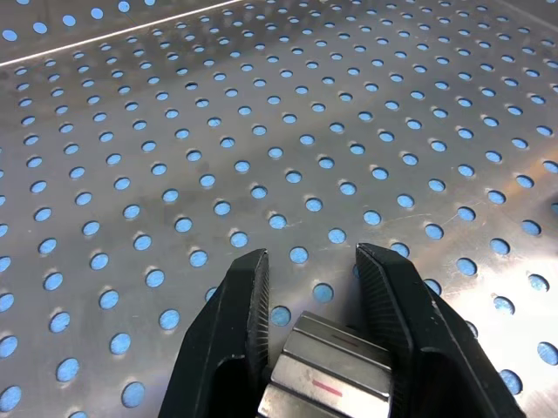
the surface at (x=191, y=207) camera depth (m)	0.13
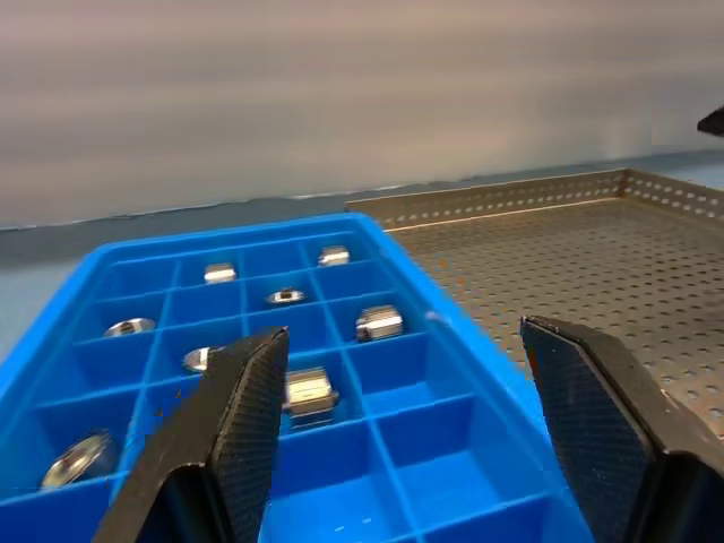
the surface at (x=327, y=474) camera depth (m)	0.20
